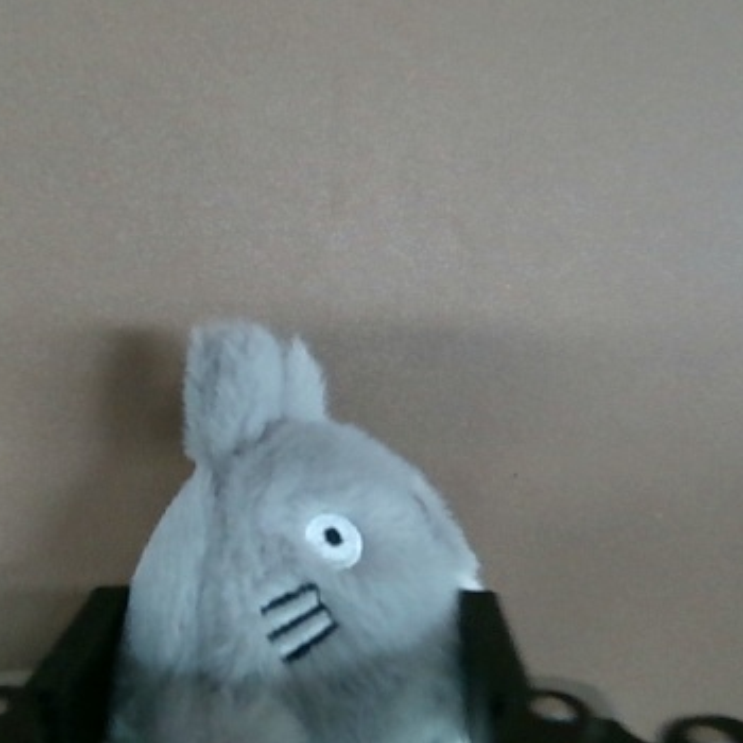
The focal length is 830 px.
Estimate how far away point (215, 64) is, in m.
0.178
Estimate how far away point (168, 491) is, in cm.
18.1
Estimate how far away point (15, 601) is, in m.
0.170
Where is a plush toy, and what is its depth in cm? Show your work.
Pixel: (289, 688)
Edges: (134, 578), (457, 662)
Size in the image = sqrt((457 - 134)^2 + (662 - 578)^2) = 334 px
Real size ≈ 5.8 cm
Depth = focal length * real size / size in the image = 830 * 5.8 / 334 = 14.4 cm
